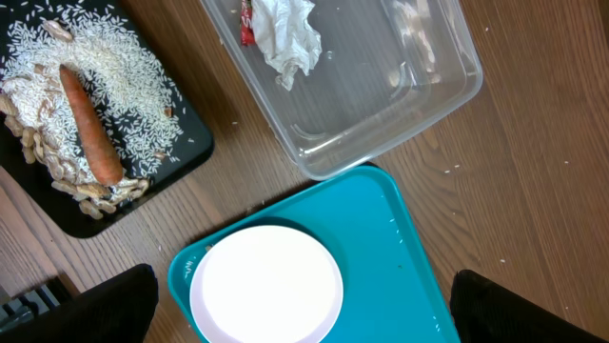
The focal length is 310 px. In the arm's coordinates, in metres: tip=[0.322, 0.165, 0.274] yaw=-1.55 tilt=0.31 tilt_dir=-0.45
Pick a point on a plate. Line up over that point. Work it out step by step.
Plate: pixel (266, 285)
Going straight down, the gripper lands at: (270, 159)
Error right in the picture ≈ -0.006 m
Error up in the picture ≈ -0.156 m
Picture right, in the arm's axes = (cos(yaw), sin(yaw)) = (cos(-1.55), sin(-1.55)) = (0.021, -1.000)
Picture up, in the arm's axes = (-sin(yaw), cos(yaw)) = (1.000, 0.021)
Move = error right · picture right + error up · picture up = -0.006 · (0.021, -1.000) + (-0.156) · (1.000, 0.021) = (-0.156, 0.003) m
Goal = tip + move = (0.322, 0.165) + (-0.156, 0.003) = (0.166, 0.168) m
Length of the move = √((-0.156)² + 0.003²) = 0.156 m
Lined up before the move (within 0.02 m)? 0.156 ≥ 0.02, so no
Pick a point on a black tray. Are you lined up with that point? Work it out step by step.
Black tray: pixel (181, 143)
Going straight down, the gripper lands at: (270, 159)
Error right in the picture ≈ -0.099 m
Error up in the picture ≈ 0.019 m
Picture right, in the arm's axes = (cos(yaw), sin(yaw)) = (cos(-1.55), sin(-1.55)) = (0.021, -1.000)
Picture up, in the arm's axes = (-sin(yaw), cos(yaw)) = (1.000, 0.021)
Move = error right · picture right + error up · picture up = -0.099 · (0.021, -1.000) + 0.019 · (1.000, 0.021) = (0.017, 0.099) m
Goal = tip + move = (0.322, 0.165) + (0.017, 0.099) = (0.339, 0.264) m
Length of the move = √(0.017² + 0.099²) = 0.100 m
Lined up (within 0.02 m)? 0.100 ≥ 0.02, so no
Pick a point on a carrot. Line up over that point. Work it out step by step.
Carrot: pixel (90, 124)
Going straight down, the gripper lands at: (270, 159)
Error right in the picture ≈ -0.181 m
Error up in the picture ≈ 0.040 m
Picture right, in the arm's axes = (cos(yaw), sin(yaw)) = (cos(-1.55), sin(-1.55)) = (0.021, -1.000)
Picture up, in the arm's axes = (-sin(yaw), cos(yaw)) = (1.000, 0.021)
Move = error right · picture right + error up · picture up = -0.181 · (0.021, -1.000) + 0.040 · (1.000, 0.021) = (0.036, 0.182) m
Goal = tip + move = (0.322, 0.165) + (0.036, 0.182) = (0.358, 0.347) m
Length of the move = √(0.036² + 0.182²) = 0.186 m
Lined up before the move (within 0.02 m)? 0.186 ≥ 0.02, so no
